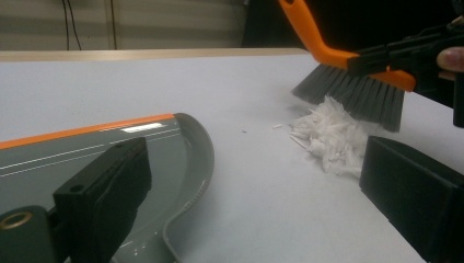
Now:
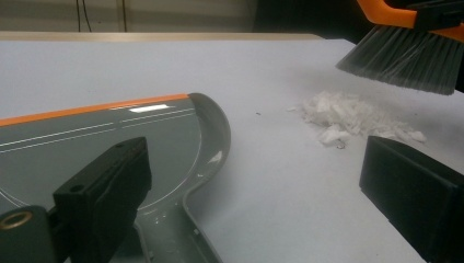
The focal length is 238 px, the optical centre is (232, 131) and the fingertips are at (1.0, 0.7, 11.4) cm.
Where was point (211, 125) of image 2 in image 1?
[196, 145]
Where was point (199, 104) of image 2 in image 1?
[184, 124]
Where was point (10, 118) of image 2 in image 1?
out of view
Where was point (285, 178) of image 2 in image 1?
[270, 198]
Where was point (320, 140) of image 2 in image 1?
[306, 158]
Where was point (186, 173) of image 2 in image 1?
[170, 198]
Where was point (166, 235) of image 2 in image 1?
out of view
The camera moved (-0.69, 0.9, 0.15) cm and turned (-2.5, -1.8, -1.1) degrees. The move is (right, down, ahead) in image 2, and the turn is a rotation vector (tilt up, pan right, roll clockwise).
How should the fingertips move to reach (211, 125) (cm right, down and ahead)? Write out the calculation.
Same point in image 1: (196, 145)
Lens distortion: small
Corrected for the turn = (196, 145) rotated by (2.5, 1.8, 1.1) degrees = (204, 134)
Shift in y = 134 - 125 = 9 px, too small to triangulate
Estimated depth ≈ 22.5 cm
Right of the camera = (x - centre x) * depth / focal length = (211 - 232) * 22.5 / 238 = -2.0 cm
Down from the camera = (y - centre y) * depth / focal length = (125 - 131) * 22.5 / 238 = -0.6 cm
From the fingertips = (right, down, depth) - fingertips = (-2.0, -0.6, 22.5) - (1.0, 0.7, 11.4) = (-3.0, -1.3, 11.1) cm
Would closing now pinch that exact spot? no
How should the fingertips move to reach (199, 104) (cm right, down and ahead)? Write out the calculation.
Same point in image 1: (184, 124)
Lens distortion: small
Corrected for the turn = (184, 124) rotated by (2.5, 1.8, 1.1) degrees = (192, 113)
Shift in y = 113 - 104 = 9 px, too small to triangulate
Estimated depth ≈ 24.4 cm
Right of the camera = (x - centre x) * depth / focal length = (199 - 232) * 24.4 / 238 = -3.4 cm
Down from the camera = (y - centre y) * depth / focal length = (104 - 131) * 24.4 / 238 = -2.8 cm
From the fingertips = (right, down, depth) - fingertips = (-3.4, -2.8, 24.4) - (1.0, 0.7, 11.4) = (-4.4, -3.5, 13.0) cm
Would closing now pinch that exact spot? no
